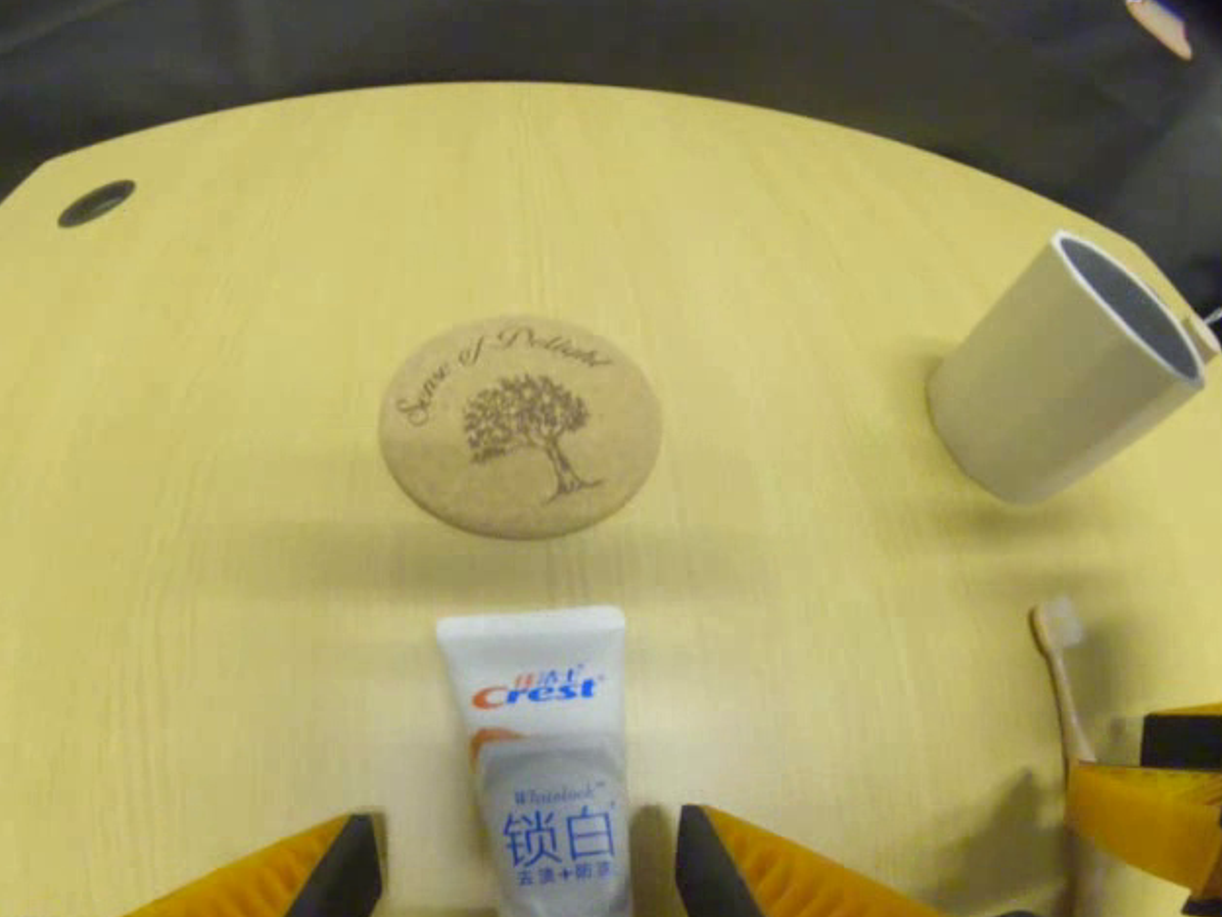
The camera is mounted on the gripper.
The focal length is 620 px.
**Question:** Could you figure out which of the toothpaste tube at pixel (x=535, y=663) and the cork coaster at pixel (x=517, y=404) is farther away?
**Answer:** The cork coaster is farther.

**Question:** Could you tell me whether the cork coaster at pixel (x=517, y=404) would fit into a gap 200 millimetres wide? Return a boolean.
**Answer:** true

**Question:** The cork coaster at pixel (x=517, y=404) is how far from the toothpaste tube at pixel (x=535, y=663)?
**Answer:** Just about 4.1 inches.

